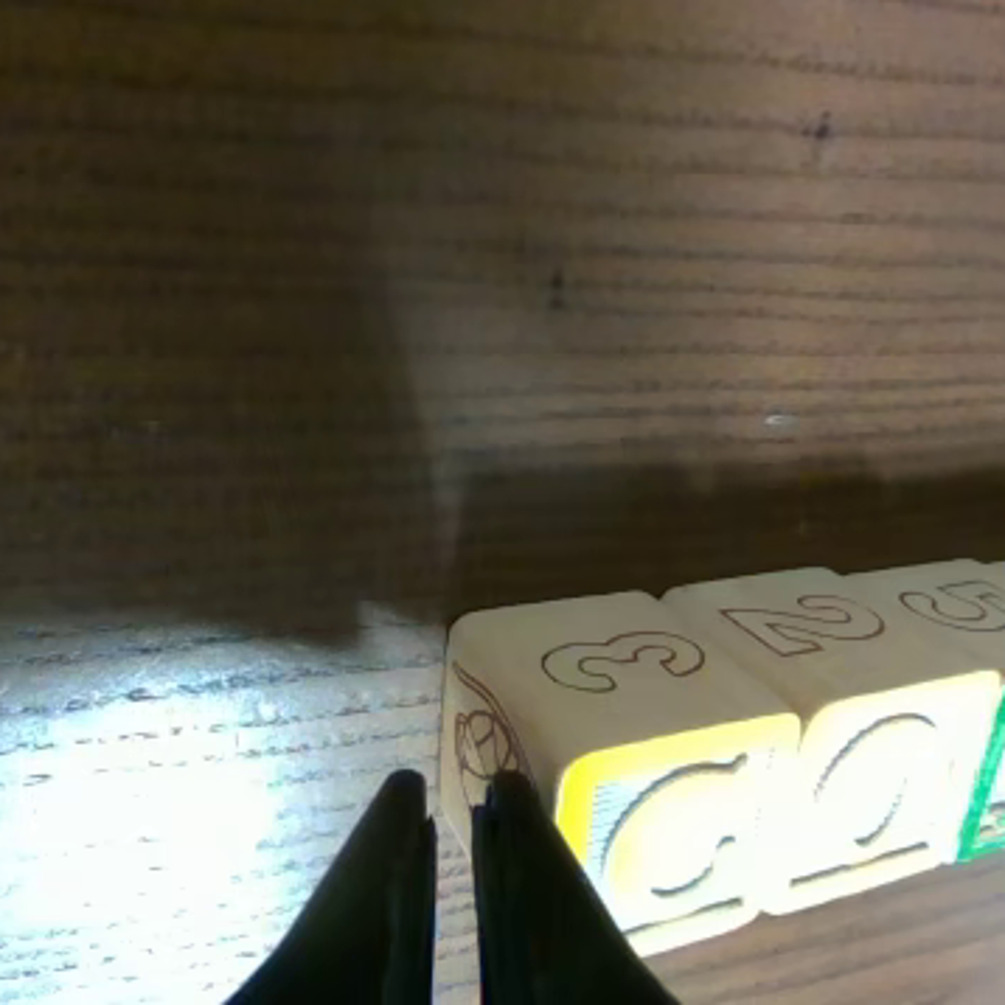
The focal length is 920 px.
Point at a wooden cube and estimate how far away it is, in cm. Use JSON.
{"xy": [593, 700], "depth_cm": 9.7}
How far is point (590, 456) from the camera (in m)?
0.11
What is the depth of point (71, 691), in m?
0.10
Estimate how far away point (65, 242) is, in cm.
8.3
